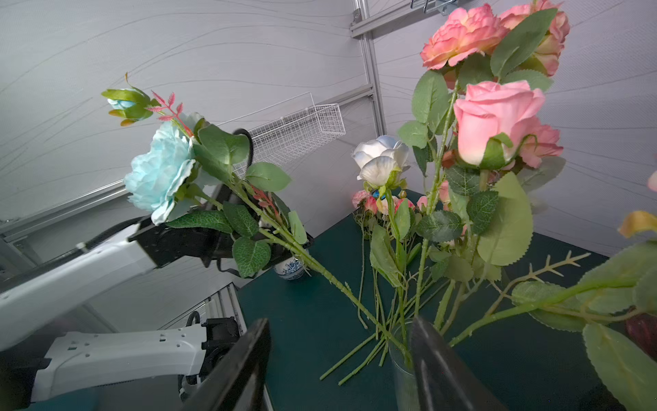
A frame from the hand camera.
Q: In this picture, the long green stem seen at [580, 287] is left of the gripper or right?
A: Looks like right.
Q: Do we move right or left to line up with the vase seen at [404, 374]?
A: Easy: right.
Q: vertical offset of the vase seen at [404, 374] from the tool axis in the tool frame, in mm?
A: Should be 194 millimeters down.
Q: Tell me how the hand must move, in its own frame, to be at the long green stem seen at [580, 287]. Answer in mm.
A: You'd move 151 millimeters right, 20 millimeters down and 44 millimeters forward.
